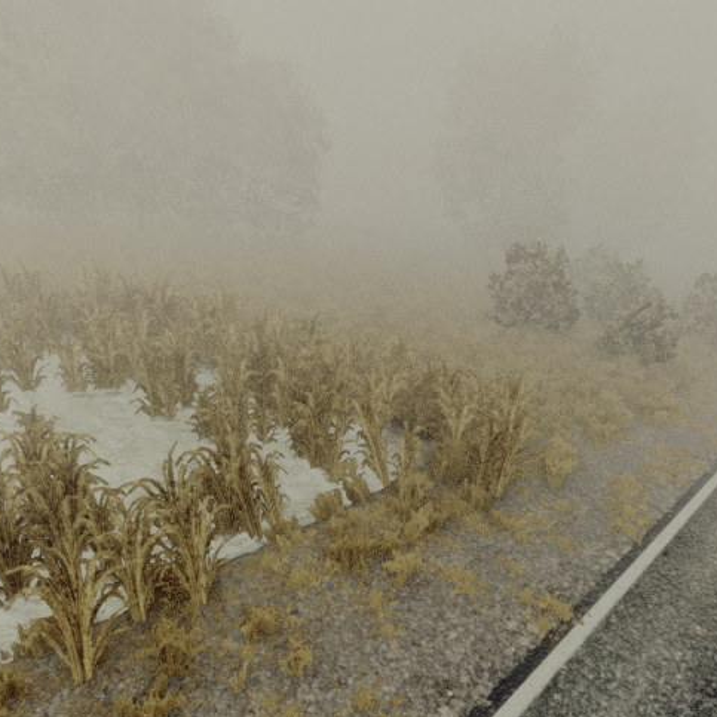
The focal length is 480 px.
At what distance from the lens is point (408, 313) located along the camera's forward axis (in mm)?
19908

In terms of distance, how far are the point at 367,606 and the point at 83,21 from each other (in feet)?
106

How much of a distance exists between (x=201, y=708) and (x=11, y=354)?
866cm

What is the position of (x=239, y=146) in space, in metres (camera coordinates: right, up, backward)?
(-7.43, 13.12, -30.73)

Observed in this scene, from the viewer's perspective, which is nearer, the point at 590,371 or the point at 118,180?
the point at 590,371

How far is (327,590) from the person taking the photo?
5.79m

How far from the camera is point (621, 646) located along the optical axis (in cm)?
530

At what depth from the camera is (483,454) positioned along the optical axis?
8073 millimetres

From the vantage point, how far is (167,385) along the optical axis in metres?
9.91

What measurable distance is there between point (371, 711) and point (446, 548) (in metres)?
2.81

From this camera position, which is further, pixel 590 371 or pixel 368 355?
pixel 590 371

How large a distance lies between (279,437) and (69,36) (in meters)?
29.1

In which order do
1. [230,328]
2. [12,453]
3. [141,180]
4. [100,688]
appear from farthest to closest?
[141,180] > [230,328] > [12,453] > [100,688]

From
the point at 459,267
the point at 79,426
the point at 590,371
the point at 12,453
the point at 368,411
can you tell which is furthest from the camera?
the point at 459,267

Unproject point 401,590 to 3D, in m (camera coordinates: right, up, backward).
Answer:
(0.56, -3.01, -5.94)

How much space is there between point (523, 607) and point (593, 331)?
18211 millimetres

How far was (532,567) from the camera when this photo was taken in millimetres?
6646

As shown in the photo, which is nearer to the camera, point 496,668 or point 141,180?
point 496,668
